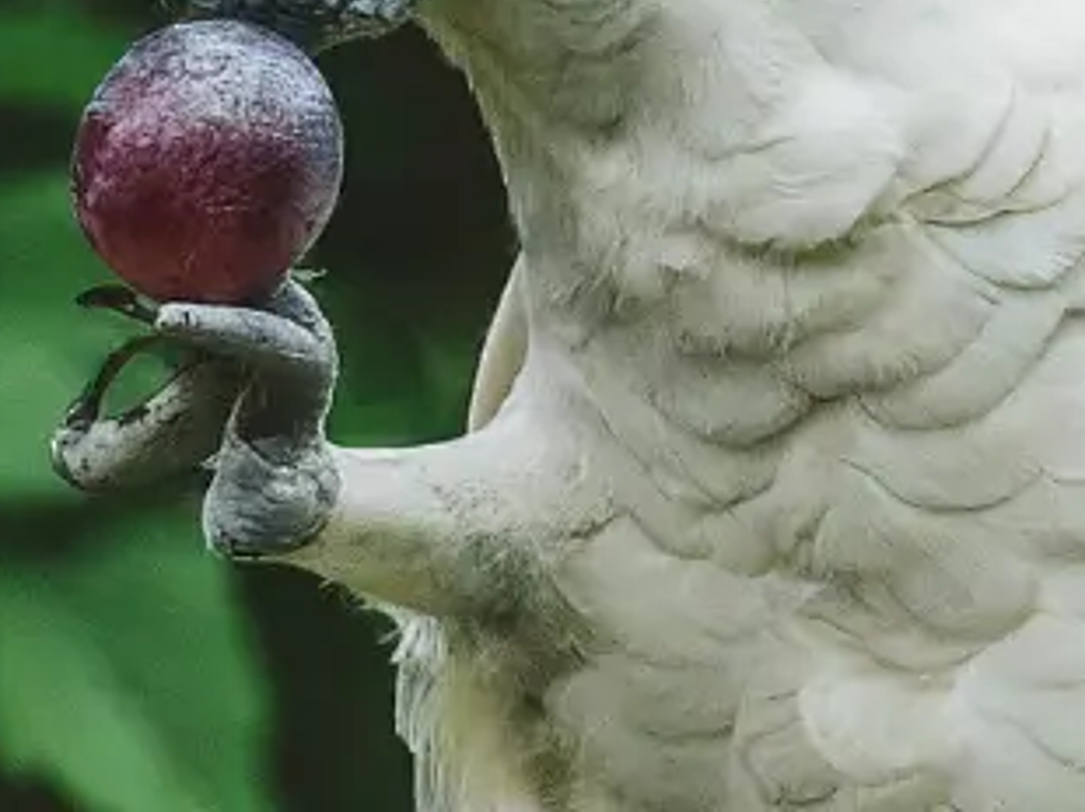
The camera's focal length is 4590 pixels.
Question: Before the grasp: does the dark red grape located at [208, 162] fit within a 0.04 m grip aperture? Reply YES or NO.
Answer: YES.

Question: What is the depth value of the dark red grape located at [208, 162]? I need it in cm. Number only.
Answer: 45.6

